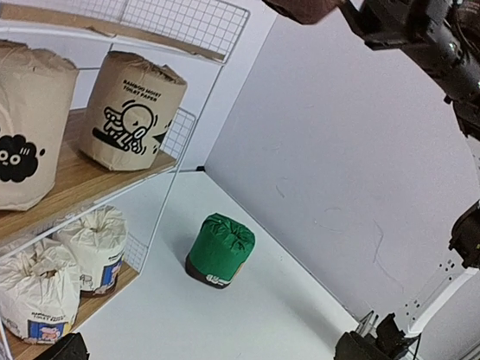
<question>From the camera's view, which way, right or left, would the gripper need to slide to meet the beige roll at (137,95)?
A. right
B. left</question>
<answer>B</answer>
<question>With y growing downward, would a filter keeping objects whose y is smaller than the y of the white roll at (94,238) keep the beige roll at (137,95)?
A. yes
B. no</question>
<answer>A</answer>
<question>If the photo were a map with north at the top, would the beige roll at (137,95) be north of the white roll at (94,238)?
A. yes
B. no</question>
<answer>A</answer>
